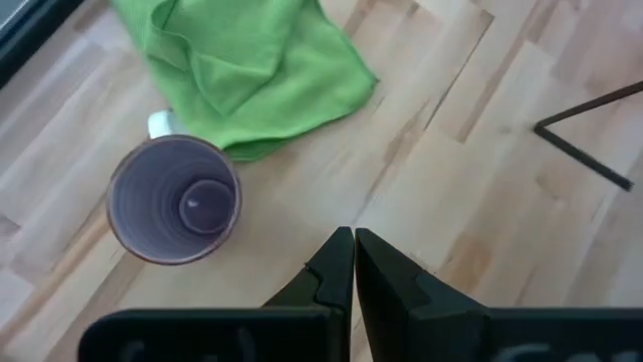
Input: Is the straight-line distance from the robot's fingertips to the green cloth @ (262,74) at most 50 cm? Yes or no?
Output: Yes.
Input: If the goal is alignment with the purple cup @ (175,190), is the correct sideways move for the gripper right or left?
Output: Left.
